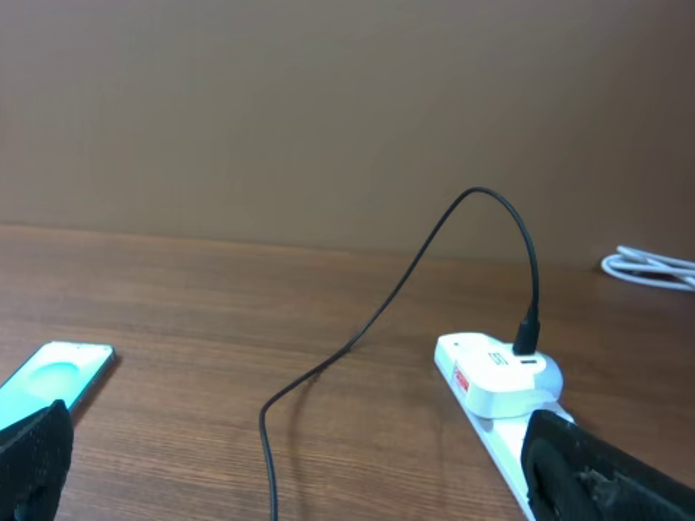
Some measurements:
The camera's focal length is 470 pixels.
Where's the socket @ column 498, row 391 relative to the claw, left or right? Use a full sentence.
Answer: To center on the socket @ column 498, row 391, the arm must translate right.
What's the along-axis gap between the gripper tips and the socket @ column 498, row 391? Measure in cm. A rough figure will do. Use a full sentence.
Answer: The fingertips would draw even with the socket @ column 498, row 391 after a forward move of 17 cm.
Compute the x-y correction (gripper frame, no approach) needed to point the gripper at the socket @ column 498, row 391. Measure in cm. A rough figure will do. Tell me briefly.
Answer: Move 13 cm to the right and 14 cm down.
